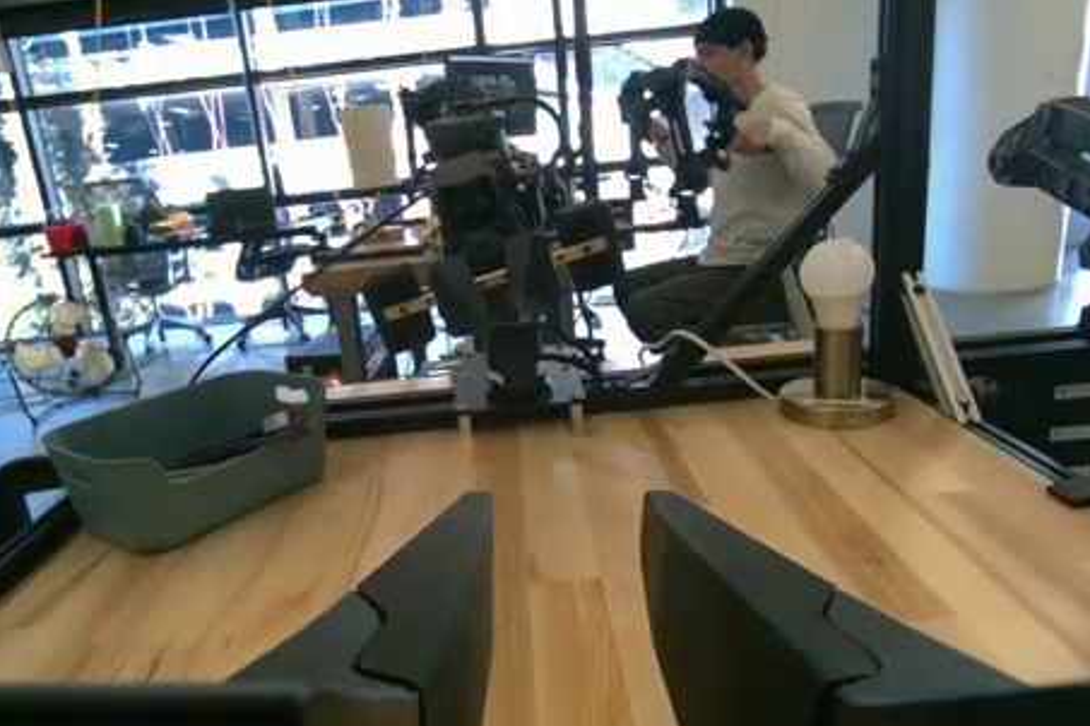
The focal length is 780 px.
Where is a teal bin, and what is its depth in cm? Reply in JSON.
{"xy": [150, 496], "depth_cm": 55.2}
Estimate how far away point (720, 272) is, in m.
2.197
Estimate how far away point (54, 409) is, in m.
3.835
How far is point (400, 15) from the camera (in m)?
4.237
